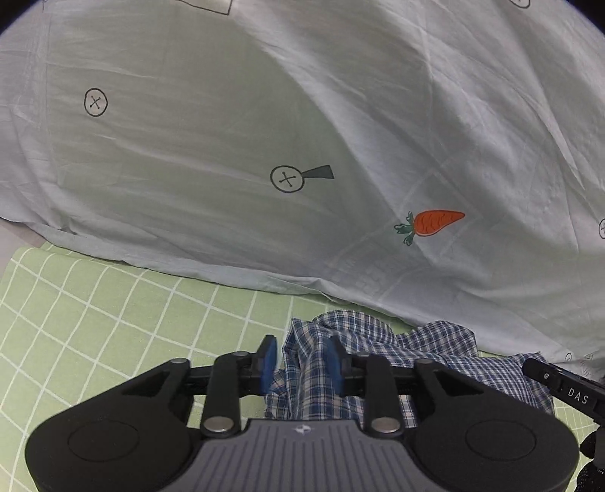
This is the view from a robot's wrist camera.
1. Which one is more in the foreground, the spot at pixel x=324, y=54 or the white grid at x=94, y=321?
spot at pixel x=324, y=54
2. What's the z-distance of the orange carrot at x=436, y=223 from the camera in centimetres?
23.7
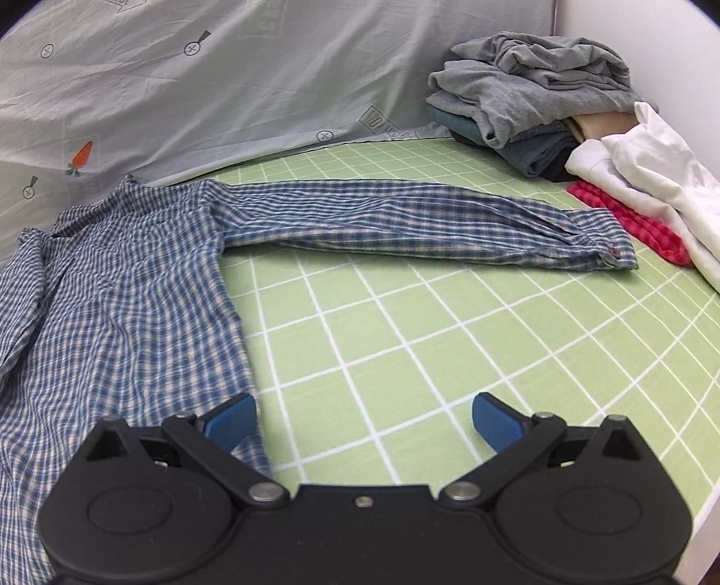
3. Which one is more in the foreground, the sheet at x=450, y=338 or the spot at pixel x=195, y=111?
sheet at x=450, y=338
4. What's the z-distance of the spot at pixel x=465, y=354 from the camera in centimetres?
18.2
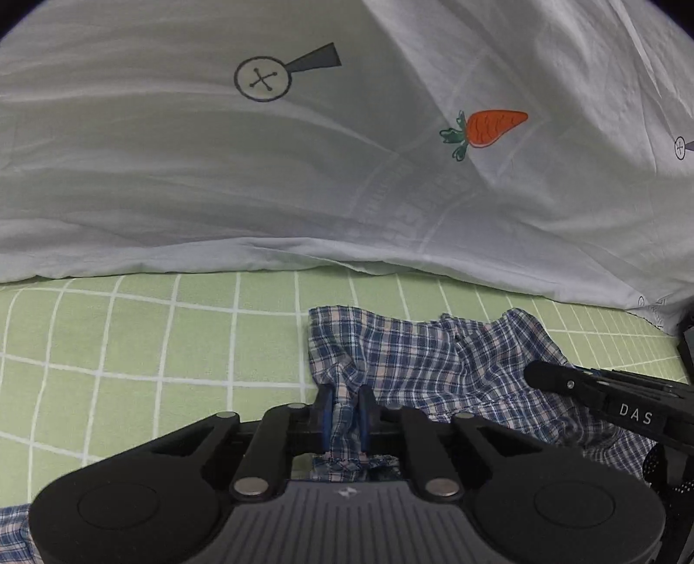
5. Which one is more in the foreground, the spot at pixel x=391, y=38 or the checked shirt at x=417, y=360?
spot at pixel x=391, y=38
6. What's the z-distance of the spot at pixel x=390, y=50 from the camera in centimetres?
11.4
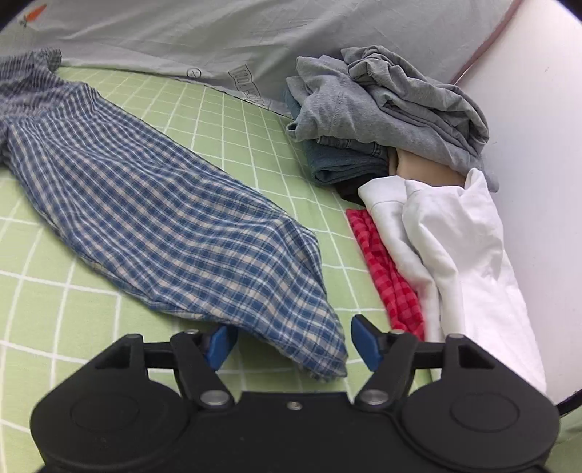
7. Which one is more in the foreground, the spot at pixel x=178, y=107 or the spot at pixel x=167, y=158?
spot at pixel x=167, y=158
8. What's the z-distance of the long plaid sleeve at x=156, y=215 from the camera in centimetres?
16.5
